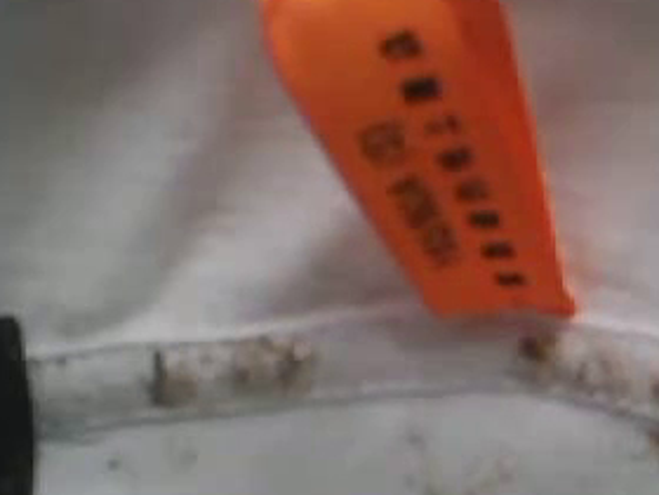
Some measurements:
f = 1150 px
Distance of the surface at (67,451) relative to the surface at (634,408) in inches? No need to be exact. 2 inches
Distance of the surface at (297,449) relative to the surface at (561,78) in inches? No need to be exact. 2 inches
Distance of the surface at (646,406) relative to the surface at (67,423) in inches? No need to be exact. 2 inches
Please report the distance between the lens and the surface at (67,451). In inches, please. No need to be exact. 5 inches
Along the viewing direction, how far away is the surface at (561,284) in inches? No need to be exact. 4 inches
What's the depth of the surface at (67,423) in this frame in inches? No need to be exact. 5 inches
